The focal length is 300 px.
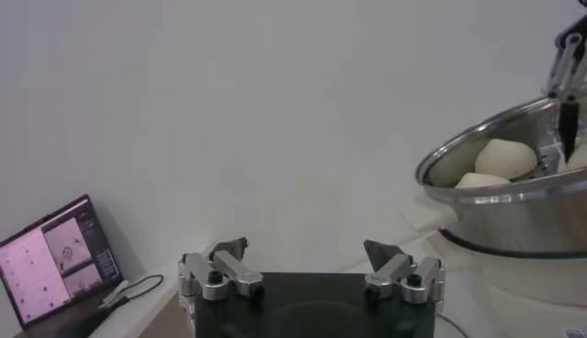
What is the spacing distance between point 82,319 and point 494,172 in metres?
0.740

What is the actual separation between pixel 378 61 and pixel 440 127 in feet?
0.626

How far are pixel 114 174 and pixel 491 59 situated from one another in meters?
0.904

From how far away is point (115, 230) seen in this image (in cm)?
79.8

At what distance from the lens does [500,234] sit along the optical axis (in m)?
0.278

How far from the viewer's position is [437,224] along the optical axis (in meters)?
0.324

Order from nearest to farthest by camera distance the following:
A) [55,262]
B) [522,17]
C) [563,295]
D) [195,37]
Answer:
1. [563,295]
2. [522,17]
3. [195,37]
4. [55,262]

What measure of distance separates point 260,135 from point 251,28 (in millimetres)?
233

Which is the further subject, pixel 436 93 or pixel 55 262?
pixel 55 262

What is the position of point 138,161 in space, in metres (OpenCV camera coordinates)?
(-0.396, -0.023, 0.756)

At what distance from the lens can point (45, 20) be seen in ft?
2.399

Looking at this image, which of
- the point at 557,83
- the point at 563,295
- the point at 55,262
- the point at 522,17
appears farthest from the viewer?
the point at 55,262

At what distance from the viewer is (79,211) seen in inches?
30.47

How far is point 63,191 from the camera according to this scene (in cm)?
80.4

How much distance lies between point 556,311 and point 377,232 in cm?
41.8

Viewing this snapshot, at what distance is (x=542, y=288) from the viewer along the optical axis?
11.05 inches

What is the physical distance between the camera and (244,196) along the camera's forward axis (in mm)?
729

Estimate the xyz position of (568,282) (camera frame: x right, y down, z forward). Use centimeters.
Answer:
(23.8, 9.7, 26.0)

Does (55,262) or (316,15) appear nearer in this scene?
(316,15)

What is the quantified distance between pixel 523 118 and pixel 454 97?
0.667 feet

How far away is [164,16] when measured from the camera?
686 millimetres

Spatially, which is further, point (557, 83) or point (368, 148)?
point (368, 148)

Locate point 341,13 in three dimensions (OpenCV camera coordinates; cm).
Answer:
(9.7, -32.6, 62.5)
